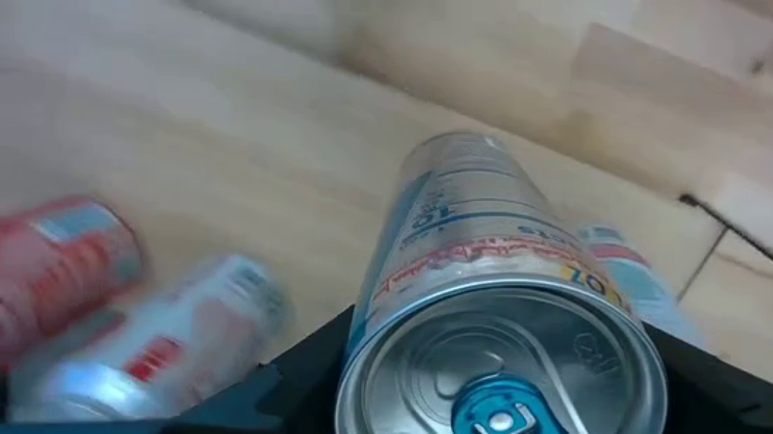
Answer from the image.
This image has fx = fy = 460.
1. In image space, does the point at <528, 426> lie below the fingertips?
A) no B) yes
B
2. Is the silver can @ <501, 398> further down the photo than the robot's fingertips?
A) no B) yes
B
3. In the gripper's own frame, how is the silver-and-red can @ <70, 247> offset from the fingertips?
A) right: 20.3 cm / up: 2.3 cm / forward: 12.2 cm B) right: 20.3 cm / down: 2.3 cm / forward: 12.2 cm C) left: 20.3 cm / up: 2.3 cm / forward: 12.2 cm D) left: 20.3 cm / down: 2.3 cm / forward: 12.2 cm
D
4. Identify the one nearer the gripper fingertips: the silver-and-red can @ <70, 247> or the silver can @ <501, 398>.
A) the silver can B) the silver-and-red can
A
